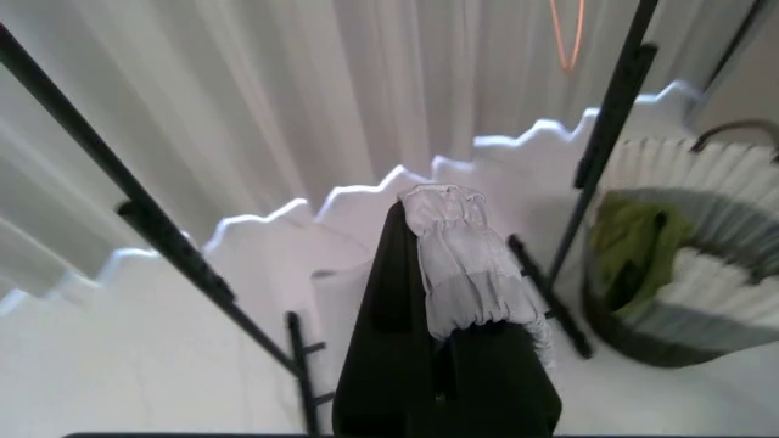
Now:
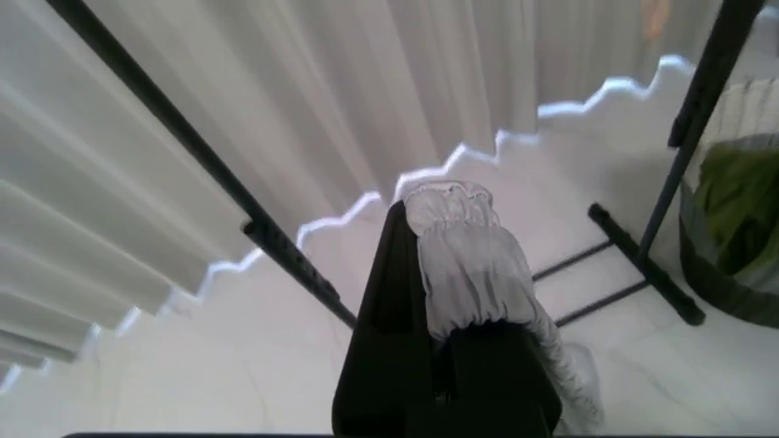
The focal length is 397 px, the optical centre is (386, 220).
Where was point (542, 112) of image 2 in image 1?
[478, 142]
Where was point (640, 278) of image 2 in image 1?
[544, 309]
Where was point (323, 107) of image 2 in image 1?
[257, 102]
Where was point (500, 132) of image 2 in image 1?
[438, 156]
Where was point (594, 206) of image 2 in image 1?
[512, 237]
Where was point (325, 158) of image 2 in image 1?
[256, 155]
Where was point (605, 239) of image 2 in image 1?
[518, 269]
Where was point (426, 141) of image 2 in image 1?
[362, 156]
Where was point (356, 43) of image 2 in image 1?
[298, 43]
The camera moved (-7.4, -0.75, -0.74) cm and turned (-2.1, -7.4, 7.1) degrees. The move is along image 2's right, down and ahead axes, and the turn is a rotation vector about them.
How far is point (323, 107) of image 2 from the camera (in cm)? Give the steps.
Same point in image 1: (257, 102)
Lens distortion: small
Without the rotation = (257, 102) rotated by (2.1, 7.4, -7.1) degrees = (297, 104)
Disparity in x = 297 − 323 = -26 px
Pixels from centre = 297 − 386 = -89 px
Depth = (focal length × move right − pixels from centre × move ahead) ÷ disparity = (397 × (-7.4) − (-89) × (-0.74)) ÷ (-26) = (-2937.8 − 65.86) ÷ (-26) = -3003.66 ÷ (-26) = 115.5 cm
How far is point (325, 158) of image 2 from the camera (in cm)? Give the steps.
Same point in image 1: (256, 155)
Lens distortion: small
Without the rotation = (256, 155) rotated by (2.1, 7.4, -7.1) degrees = (302, 155)
Disparity in x = 302 − 325 = -23 px
Pixels from centre = 302 − 386 = -84 px
Depth = (focal length × move right − pixels from centre × move ahead) ÷ disparity = (397 × (-7.4) − (-84) × (-0.74)) ÷ (-23) = (-2937.8 − 62.16) ÷ (-23) = -2999.96 ÷ (-23) = 130.4 cm
